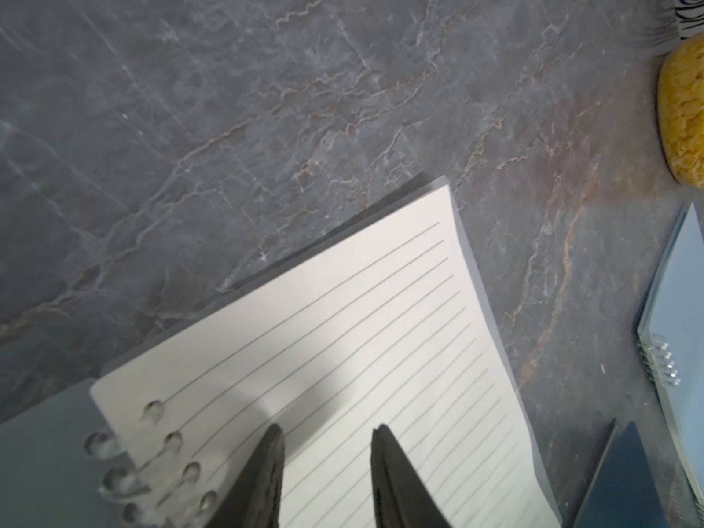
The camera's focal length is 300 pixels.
Q1. What's the depth to the top page seen at x=343, y=320? (in centimeters) Number only.
A1. 11.2

Q2. What's the depth to the spiral seen at x=138, y=475? (in centimeters) Number only.
A2. 7.6

Q3. What's the depth to the spot at pixel x=510, y=74? (in centimeters) Number only.
A3. 18.0

Q4. What's the depth to the spot at pixel x=311, y=432? (in centimeters) Number only.
A4. 10.3

Q5. What's the depth to the spot at pixel x=384, y=68? (in centimeters) Number only.
A5. 13.0

Q6. What's the depth to the spot at pixel x=83, y=254? (in centimeters) Number only.
A6. 7.2

